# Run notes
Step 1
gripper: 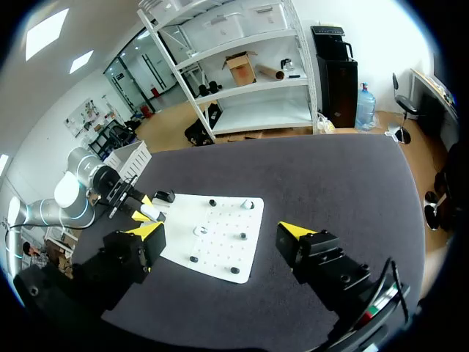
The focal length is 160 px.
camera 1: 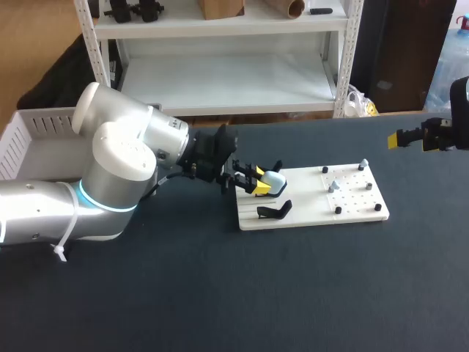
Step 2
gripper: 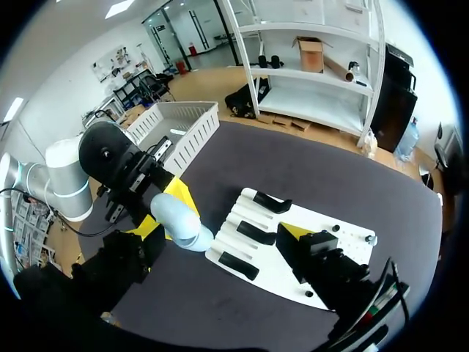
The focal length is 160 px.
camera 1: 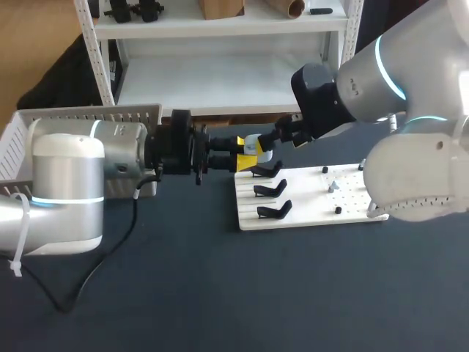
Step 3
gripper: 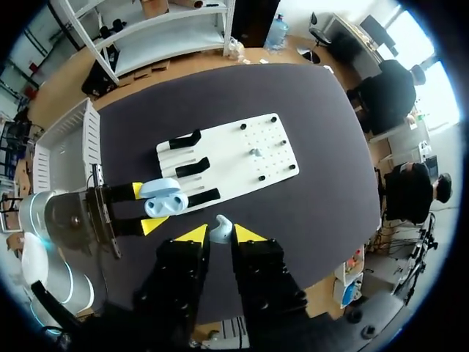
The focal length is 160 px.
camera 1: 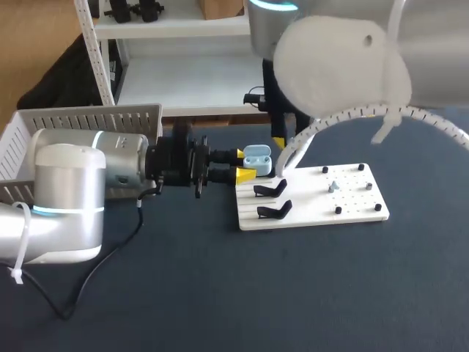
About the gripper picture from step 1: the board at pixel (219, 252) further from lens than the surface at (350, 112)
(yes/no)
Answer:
no
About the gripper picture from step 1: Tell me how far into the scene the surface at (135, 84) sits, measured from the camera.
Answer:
328.4 centimeters
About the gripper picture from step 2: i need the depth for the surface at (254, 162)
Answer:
34.9 centimeters
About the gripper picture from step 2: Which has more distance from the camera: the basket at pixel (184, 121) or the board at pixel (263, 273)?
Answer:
the basket
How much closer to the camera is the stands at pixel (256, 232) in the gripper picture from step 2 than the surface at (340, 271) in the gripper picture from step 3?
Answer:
70.6 centimeters
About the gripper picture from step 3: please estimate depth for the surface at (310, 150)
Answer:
35.4 centimeters
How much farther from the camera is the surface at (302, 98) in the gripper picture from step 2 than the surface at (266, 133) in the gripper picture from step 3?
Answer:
103.8 centimeters
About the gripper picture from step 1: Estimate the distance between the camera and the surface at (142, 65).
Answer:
285.2 centimeters
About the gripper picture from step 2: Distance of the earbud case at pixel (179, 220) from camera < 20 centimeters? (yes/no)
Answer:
yes
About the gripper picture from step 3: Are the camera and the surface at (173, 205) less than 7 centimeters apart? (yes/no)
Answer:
no
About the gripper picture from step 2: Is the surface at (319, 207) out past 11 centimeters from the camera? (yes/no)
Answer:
yes
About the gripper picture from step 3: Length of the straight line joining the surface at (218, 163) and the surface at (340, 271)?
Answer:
161.0 centimeters
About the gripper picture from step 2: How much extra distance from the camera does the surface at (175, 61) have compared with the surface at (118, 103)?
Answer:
51.6 centimeters
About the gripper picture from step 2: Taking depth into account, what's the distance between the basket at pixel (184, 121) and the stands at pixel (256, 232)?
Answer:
47.0 centimeters
